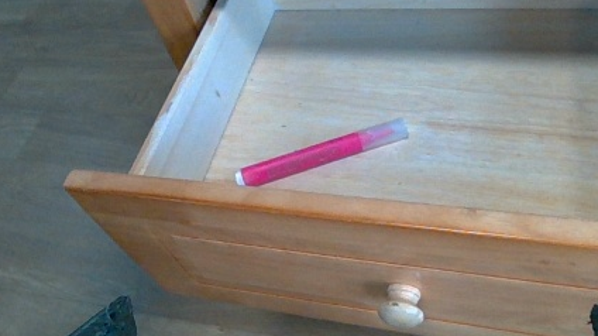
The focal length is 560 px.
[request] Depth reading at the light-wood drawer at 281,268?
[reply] 328 mm.
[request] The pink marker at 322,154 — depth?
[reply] 410 mm.
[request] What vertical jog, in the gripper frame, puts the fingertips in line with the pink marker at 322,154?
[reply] Down by 116 mm.
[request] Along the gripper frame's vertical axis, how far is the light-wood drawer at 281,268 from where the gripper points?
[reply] Down by 137 mm.
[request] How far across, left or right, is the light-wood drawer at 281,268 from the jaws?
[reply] Left by 24 mm.
